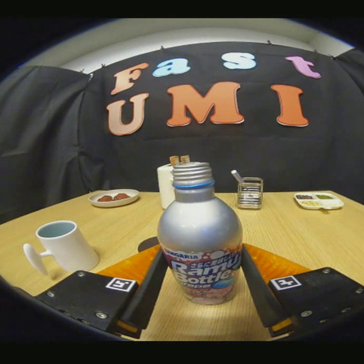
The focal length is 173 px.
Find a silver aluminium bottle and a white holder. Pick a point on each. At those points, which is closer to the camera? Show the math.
Silver aluminium bottle: pixel (200, 238), depth: about 10.1 cm
White holder: pixel (165, 186), depth: about 49.8 cm
Depths: 10.1 < 49.8
Closer: silver aluminium bottle
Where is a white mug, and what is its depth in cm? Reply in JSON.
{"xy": [64, 246], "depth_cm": 15.0}
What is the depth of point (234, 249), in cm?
11.3
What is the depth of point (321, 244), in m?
0.246
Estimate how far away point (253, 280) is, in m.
0.092
